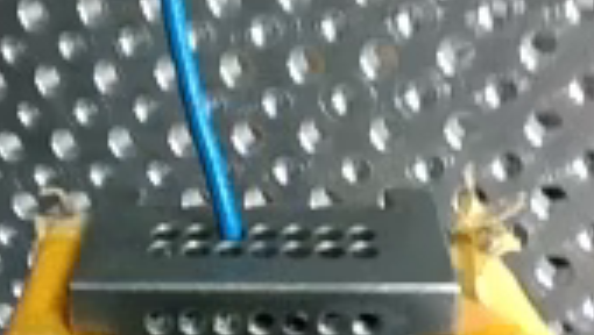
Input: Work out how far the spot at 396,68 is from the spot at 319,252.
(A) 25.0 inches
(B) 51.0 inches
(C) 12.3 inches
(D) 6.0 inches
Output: D
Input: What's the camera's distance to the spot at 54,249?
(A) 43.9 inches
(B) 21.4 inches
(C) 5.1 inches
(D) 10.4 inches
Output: C
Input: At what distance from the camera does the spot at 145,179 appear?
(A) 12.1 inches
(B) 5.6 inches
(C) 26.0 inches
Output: A
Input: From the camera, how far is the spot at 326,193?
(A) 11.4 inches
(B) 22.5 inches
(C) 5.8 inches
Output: A
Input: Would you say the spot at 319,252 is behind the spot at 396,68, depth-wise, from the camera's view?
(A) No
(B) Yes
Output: A
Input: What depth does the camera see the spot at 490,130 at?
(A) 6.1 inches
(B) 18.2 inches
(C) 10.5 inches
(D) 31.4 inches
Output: C
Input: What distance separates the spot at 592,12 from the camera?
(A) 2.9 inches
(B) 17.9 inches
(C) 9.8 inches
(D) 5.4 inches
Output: C
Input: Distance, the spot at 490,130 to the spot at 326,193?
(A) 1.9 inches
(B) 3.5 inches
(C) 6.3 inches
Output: A
